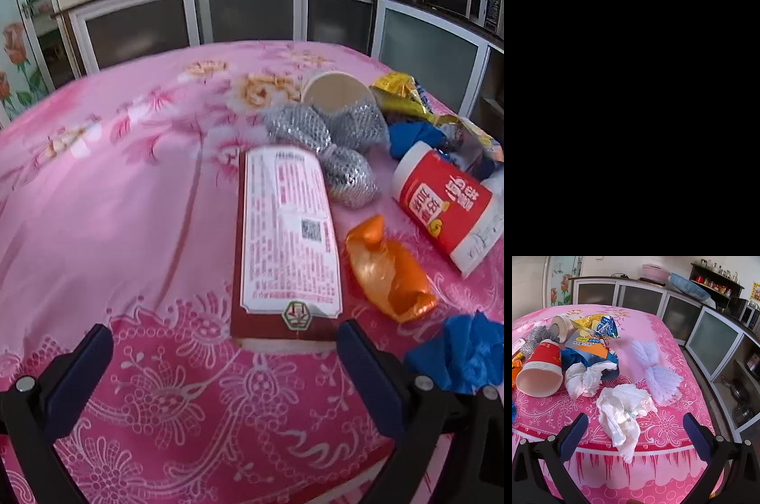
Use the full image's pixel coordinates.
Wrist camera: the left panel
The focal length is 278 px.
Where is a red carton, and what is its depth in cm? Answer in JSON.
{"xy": [285, 247], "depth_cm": 12.8}
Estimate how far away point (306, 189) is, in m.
0.150
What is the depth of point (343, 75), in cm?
20.9
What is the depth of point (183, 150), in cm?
24.2
